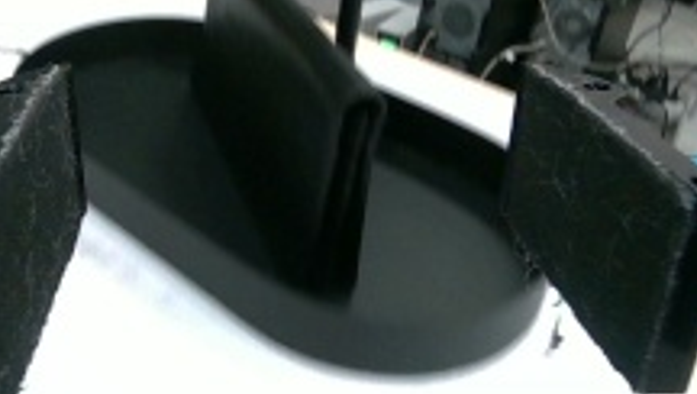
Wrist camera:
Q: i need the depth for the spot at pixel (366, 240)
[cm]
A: roughly 32.2 centimeters
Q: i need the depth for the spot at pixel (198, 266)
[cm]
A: roughly 27.2 centimeters
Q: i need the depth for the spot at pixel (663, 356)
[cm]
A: roughly 8.9 centimeters
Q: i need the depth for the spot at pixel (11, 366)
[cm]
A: roughly 7.9 centimeters
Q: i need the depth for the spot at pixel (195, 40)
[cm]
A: roughly 43.1 centimeters
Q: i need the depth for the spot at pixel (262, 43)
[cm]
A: roughly 30.0 centimeters
